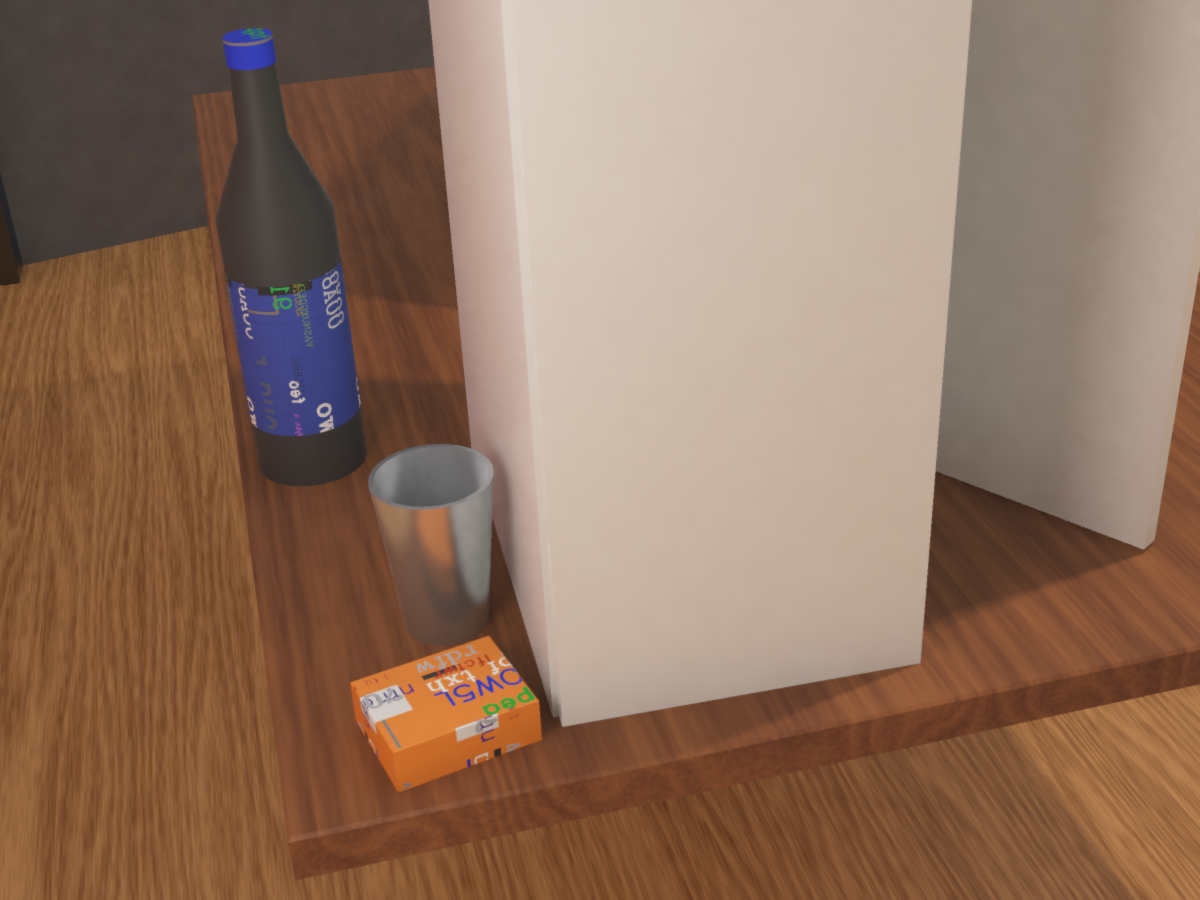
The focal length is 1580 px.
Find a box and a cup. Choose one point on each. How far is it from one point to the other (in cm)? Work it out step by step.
Box: at (445, 712), depth ≈ 83.0 cm
Cup: at (437, 538), depth ≈ 87.7 cm
Offset in the image plane ≈ 8.9 cm
Depth offset = 87.7 − 83.0 = 4.7 cm
Distance = √(offset in the image plane² + depth offset²) = √(8.9² + 4.7²) = 10.1 cm
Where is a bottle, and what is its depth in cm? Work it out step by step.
Location: (285, 286)
Edges: (242, 29), (321, 483)
Apparent size = √((321 − 242)² + (483 − 29)²) = 461 px
Physical size ≈ 30.5 cm
Depth = focal length × physical size ÷ apparent size = 1580 × 30.5 ÷ 461 = 104.5 cm
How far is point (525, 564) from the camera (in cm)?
88.9
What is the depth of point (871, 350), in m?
0.78
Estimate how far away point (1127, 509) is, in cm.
97.2
